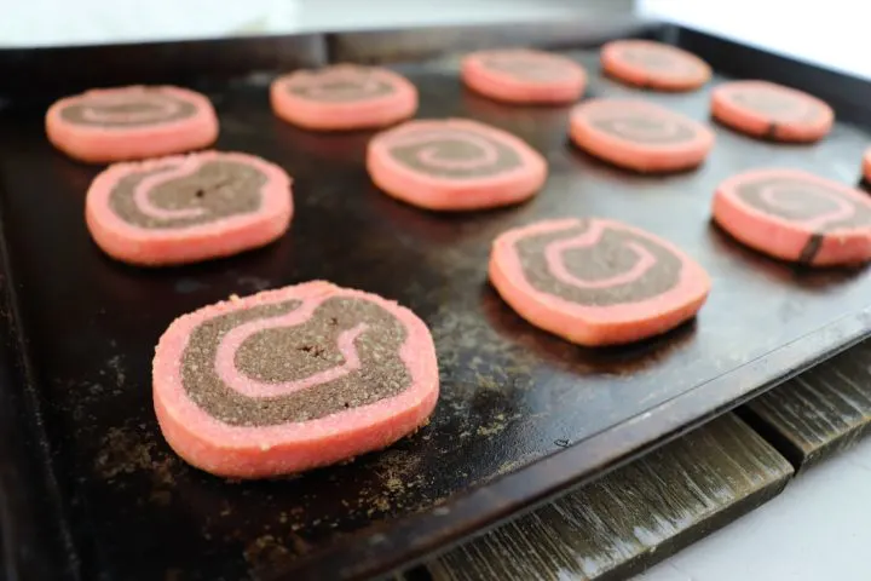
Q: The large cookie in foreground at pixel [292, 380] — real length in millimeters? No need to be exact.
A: approximately 60 mm
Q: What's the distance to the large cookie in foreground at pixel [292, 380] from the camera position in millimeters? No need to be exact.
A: approximately 253 mm
